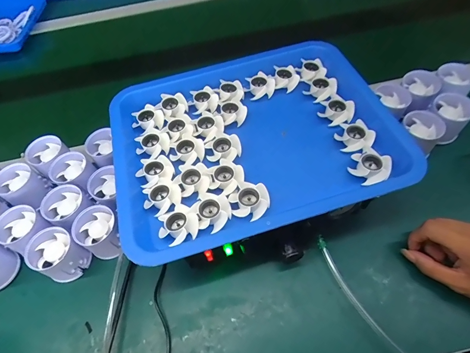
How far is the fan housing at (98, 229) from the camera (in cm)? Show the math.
Edges: (100, 204), (100, 259)
Actual size ≈ 6.9 cm
Size in the image = 259 - 204 = 55 px
Focal length ≈ 290 px
Distance = focal length * actual size / size in the image = 290 * 6.9 / 55 = 36.4 cm
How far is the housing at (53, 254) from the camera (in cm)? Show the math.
Edges: (33, 236), (79, 277)
Actual size ≈ 7.5 cm
Size in the image = sqrt((79 - 33)^2 + (277 - 236)^2) = 62 px
Distance = focal length * actual size / size in the image = 290 * 7.5 / 62 = 35.1 cm
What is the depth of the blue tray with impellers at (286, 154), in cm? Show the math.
Edges: (120, 246), (423, 152)
Actual size ≈ 40.6 cm
Size in the image = sqrt((423 - 120)^2 + (246 - 152)^2) = 317 px
Distance = focal length * actual size / size in the image = 290 * 40.6 / 317 = 37.1 cm
